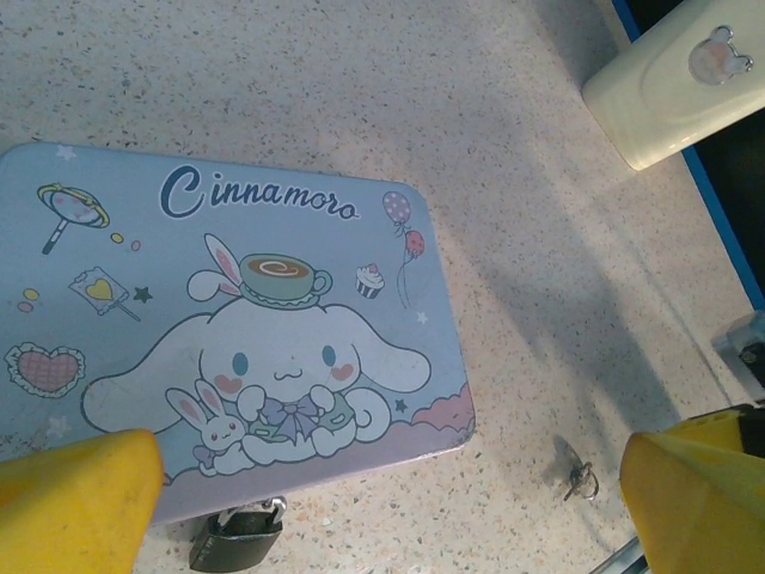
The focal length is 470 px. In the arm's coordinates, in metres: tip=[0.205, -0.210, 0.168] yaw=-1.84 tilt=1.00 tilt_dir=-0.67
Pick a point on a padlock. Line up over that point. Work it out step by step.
Padlock: at (234, 541)
Going straight down, the gripper lands at: (264, 467)
Error right in the image ≈ 0.006 m (measured parallel to the ground, though from here the point appears left of the landing spot)
Error up in the image ≈ -0.026 m
Image right, in the arm's axes = (cos(yaw), sin(yaw)) = (cos(-1.84), sin(-1.84)) = (-0.266, -0.964)
Image up, in the arm's axes = (-sin(yaw), cos(yaw)) = (0.964, -0.266)
Move = error right × image right + error up × image up = 0.006 × (-0.266, -0.964) + (-0.026) × (0.964, -0.266) = (-0.027, 0.001) m
Goal = tip + move = (0.205, -0.210) + (-0.027, 0.001) = (0.178, -0.209) m
Length of the move = √((-0.027)² + 0.001²) = 0.027 m
Lined up before moving (within 0.02 m)? 0.027 ≥ 0.02, so no
